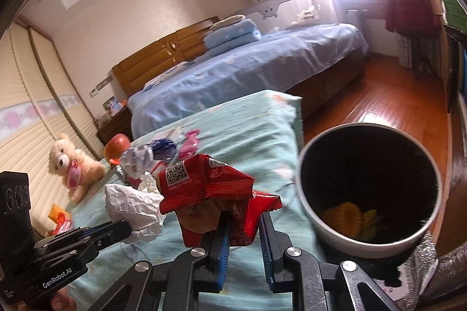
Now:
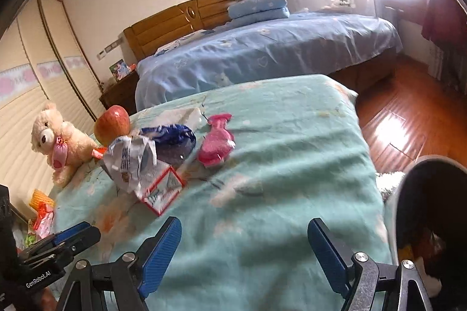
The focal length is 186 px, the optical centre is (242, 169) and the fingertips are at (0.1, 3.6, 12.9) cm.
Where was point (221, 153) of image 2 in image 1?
[190, 151]
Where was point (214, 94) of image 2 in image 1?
[191, 118]
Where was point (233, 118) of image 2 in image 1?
[201, 131]
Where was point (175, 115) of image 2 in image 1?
[163, 135]
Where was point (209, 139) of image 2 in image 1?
[184, 145]
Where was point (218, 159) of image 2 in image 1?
[188, 155]
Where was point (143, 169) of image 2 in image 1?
[144, 164]
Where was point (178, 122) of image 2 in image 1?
[165, 138]
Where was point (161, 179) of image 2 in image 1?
[156, 168]
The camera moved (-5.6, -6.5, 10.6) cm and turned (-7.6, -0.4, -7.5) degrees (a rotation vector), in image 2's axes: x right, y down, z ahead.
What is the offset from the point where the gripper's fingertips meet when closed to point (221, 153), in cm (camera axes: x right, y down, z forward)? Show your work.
Same point in image 1: (190, 151)
Lens distortion: small
Without the rotation = (190, 151) rotated by (7.6, 0.4, 7.5) degrees = (195, 119)
Disparity in y = 119 − 153 = -34 px
Pixels from centre = 119 − 169 = -50 px
Depth = (focal length × move down − pixels from centre × move ahead) / disparity = (186 × (-6.5) − (-50) × 10.6) / (-34) = (-1209 − (-530)) / (-34) = -679 / (-34) = 20.0 cm
Right of the camera = (x − centre x) × depth / focal length = (221 − 242) × 20.0 / 186 = -2.3 cm
Down from the camera = (y − centre y) × depth / focal length = (153 − 169) × 20.0 / 186 = -1.7 cm
From the fingertips = (right, down, depth) − fingertips = (-2.3, -1.7, 20.0) − (0.1, 3.6, 12.9) = (-2.4, -5.3, 7.1) cm
Between the fingers? no
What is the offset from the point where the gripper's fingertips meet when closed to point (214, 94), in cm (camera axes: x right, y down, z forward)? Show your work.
Same point in image 1: (191, 118)
Lens distortion: too large to triangulate
Depth ≈ 32.1 cm
Right of the camera ≈ -5.2 cm
Down from the camera ≈ -13.7 cm
From the fingertips = (right, down, depth) − fingertips = (-5.2, -13.7, 32.1) − (0.1, 3.6, 12.9) = (-5.3, -17.3, 19.2) cm
Between the fingers? no
